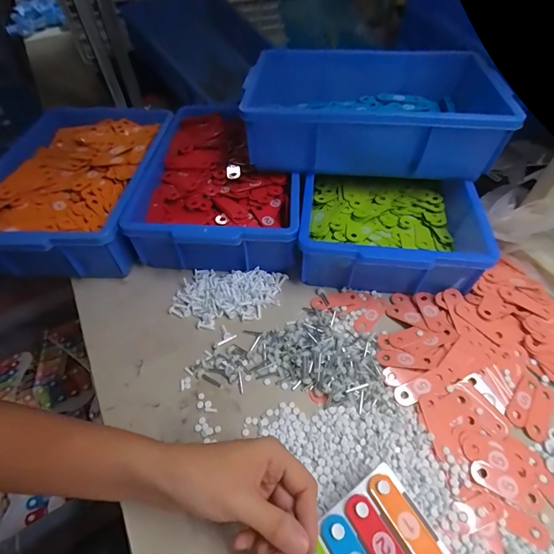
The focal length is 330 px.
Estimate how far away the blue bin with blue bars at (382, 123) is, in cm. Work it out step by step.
Edges: (239, 112), (525, 117)
Real size ≈ 45.4 cm
Size in the image = √((525 - 239)² + (117 - 112)²) = 286 px
Depth = focal length · real size / size in the image = 330 · 45.4 / 286 = 52.4 cm
